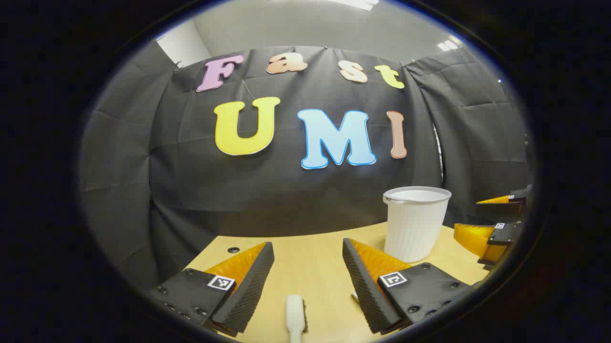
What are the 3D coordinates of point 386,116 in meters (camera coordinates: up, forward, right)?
(0.279, 0.556, 0.354)

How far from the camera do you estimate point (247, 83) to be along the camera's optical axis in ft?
1.678

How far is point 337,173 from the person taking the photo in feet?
1.804

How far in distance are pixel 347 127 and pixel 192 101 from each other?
70.4 cm

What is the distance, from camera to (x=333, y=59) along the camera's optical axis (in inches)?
21.24

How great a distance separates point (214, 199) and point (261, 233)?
0.241 m

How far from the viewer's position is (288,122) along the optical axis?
1.735 ft

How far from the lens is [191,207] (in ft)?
1.655

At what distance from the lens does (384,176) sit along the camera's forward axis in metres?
0.564

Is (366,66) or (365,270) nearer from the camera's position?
(365,270)

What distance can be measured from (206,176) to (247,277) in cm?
56.5

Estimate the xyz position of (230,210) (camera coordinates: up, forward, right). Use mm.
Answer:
(-166, 522, -286)

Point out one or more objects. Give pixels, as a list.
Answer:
- small broom [294, 314]

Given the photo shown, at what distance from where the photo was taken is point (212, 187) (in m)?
0.511

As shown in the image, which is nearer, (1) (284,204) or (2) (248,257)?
(2) (248,257)

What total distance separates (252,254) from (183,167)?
62.5cm

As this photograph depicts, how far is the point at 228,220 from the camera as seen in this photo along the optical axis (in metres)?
0.523
